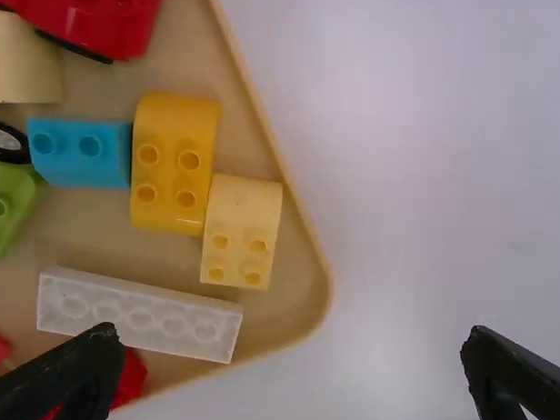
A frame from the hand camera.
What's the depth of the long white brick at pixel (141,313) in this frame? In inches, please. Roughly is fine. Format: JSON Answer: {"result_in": 7}
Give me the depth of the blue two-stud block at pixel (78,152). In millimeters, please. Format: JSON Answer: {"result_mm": 134}
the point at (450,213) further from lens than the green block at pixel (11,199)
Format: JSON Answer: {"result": true}
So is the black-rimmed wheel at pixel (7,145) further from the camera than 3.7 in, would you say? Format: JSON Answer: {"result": true}
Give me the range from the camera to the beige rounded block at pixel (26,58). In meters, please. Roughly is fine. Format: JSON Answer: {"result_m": 0.14}
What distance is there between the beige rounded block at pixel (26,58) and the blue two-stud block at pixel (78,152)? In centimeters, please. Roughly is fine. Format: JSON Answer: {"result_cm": 4}
